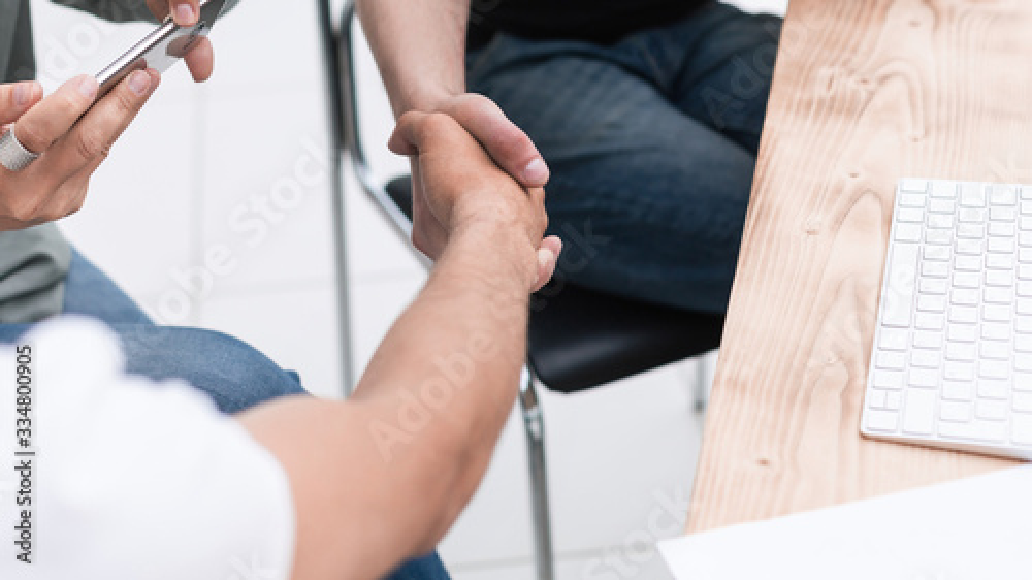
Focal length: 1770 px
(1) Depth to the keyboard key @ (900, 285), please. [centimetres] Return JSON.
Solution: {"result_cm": 174.5}
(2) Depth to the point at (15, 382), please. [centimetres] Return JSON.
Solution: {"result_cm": 150.8}
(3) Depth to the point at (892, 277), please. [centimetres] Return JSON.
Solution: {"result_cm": 175.4}
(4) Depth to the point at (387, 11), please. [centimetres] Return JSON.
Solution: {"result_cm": 240.3}
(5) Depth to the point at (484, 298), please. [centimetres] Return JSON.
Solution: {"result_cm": 168.4}
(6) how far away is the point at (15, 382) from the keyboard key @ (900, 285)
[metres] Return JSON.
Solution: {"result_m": 0.843}
